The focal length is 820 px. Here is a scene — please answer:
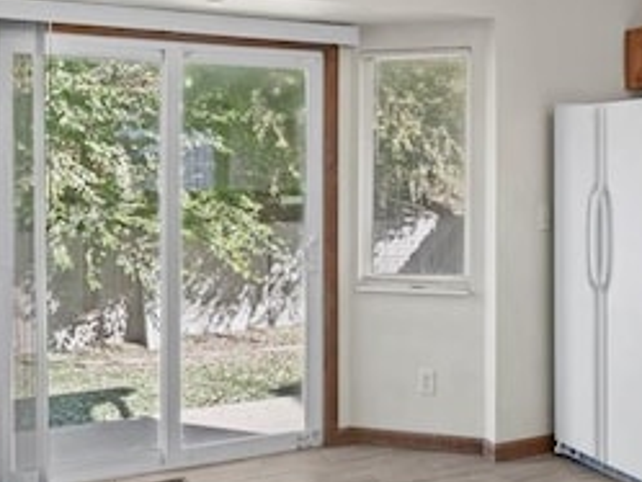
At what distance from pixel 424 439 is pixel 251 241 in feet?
4.62

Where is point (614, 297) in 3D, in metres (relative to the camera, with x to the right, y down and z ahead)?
(1.39, 0.27, 3.77)

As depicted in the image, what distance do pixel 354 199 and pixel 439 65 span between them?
0.88m

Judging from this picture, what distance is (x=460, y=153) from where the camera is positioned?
441 cm

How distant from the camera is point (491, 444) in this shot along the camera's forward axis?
4.26m

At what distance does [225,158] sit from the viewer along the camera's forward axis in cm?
435

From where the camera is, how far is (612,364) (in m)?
3.81

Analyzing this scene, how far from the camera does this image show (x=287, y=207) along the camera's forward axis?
4479 millimetres

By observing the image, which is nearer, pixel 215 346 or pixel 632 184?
pixel 632 184

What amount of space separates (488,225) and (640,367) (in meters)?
1.05

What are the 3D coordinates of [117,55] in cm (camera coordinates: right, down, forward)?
(-98, -92, 412)

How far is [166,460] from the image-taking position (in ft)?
14.3

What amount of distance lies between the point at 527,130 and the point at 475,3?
709 mm

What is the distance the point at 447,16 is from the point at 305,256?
1.48 meters

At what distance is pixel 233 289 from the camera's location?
443cm

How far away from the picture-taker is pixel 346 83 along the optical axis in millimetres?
4467

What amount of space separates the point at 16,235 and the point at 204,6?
135cm

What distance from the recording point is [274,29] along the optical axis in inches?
164

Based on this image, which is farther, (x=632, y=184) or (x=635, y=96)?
(x=635, y=96)

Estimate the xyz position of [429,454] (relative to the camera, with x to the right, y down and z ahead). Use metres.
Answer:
(0.59, 1.11, 4.39)
